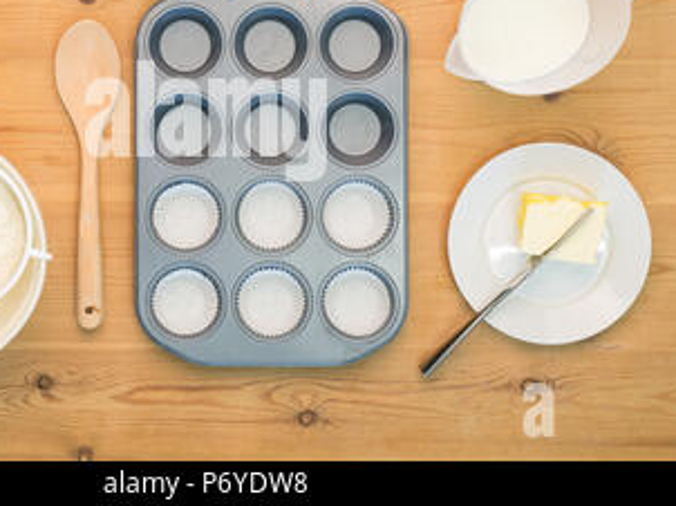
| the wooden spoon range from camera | 1.073 m |
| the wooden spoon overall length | 0.289 m |
